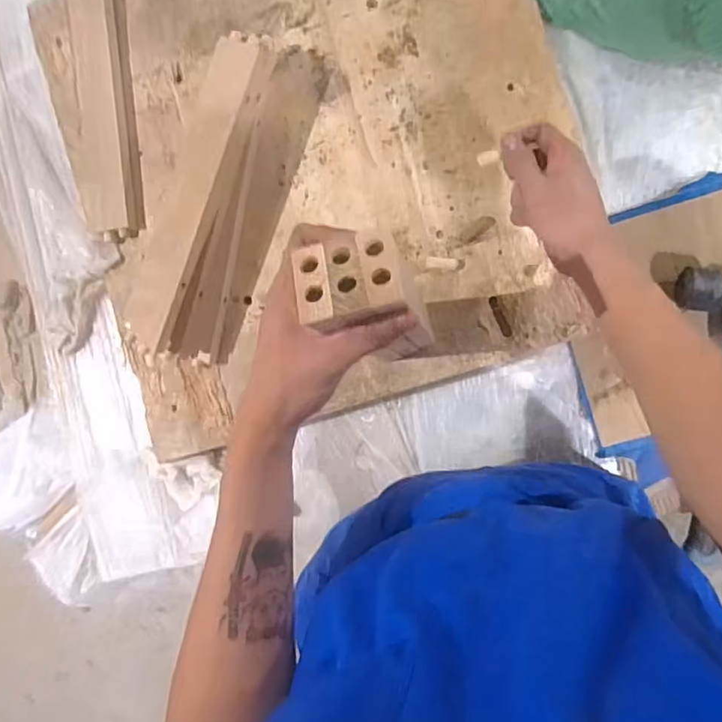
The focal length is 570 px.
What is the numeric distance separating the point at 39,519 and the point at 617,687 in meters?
0.775

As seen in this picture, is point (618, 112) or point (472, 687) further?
point (618, 112)

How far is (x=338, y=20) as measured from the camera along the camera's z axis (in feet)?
2.184

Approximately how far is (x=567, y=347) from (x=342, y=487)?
1.052 ft

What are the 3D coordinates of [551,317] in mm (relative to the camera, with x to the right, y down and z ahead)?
(214, -49, 636)

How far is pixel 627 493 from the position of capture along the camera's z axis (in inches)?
19.60

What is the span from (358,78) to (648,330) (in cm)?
44.6

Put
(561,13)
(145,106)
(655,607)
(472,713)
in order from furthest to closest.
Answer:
(145,106), (561,13), (655,607), (472,713)

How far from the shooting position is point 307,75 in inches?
26.50

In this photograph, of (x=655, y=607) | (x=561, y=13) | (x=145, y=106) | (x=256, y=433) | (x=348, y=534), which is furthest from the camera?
(x=145, y=106)

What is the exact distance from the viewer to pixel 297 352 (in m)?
0.373

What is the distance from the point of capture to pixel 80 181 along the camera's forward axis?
0.728m

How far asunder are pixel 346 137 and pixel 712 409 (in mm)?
482

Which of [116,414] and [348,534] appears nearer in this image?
[348,534]

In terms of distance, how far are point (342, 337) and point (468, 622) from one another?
0.591 feet

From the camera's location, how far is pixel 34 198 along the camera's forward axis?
2.520ft

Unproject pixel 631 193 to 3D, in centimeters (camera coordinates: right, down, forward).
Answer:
(31.4, -19.4, 65.3)

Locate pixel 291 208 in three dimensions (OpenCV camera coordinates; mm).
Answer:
(-81, -180, 684)

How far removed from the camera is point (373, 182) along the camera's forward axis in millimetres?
664

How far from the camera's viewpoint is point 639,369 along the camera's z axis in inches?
16.85

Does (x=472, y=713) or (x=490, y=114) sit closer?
(x=472, y=713)

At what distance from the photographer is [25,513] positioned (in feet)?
2.558

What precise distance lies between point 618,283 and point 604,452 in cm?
29.5
